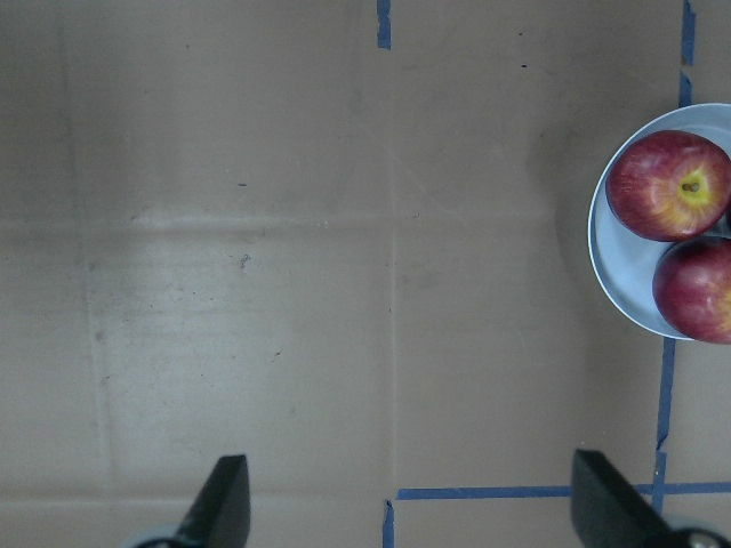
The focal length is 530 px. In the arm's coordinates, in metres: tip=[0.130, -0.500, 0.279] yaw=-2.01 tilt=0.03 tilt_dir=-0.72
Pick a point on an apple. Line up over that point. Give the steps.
Apple: pixel (668, 183)
Spot straight below the gripper: (383, 318)
Gap right in the image ≈ 0.192 m
Gap up in the image ≈ 0.099 m
Image right, in the arm's axes = (cos(yaw), sin(yaw)) = (cos(-2.01), sin(-2.01)) = (-0.425, -0.905)
Image up, in the arm's axes = (-sin(yaw), cos(yaw)) = (0.905, -0.425)
Move = gap right × image right + gap up × image up = 0.192 × (-0.425, -0.905) + 0.099 × (0.905, -0.425) = (0.008, -0.216) m
Goal = tip + move = (0.130, -0.500) + (0.008, -0.216) = (0.138, -0.716) m
Distance to move = √(0.008² + (-0.216)²) = 0.216 m
Already lined up (within 0.02 m)? 0.216 ≥ 0.02, so no
